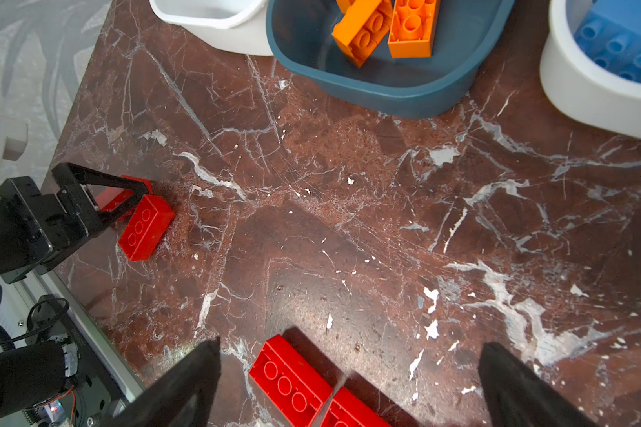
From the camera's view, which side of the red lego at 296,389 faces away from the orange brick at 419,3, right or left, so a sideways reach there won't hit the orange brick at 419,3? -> Left.
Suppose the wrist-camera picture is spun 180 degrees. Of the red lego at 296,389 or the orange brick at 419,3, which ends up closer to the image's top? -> The red lego.
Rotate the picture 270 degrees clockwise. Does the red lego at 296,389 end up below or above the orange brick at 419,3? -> Below.
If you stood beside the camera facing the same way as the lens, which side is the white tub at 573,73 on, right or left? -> Right.
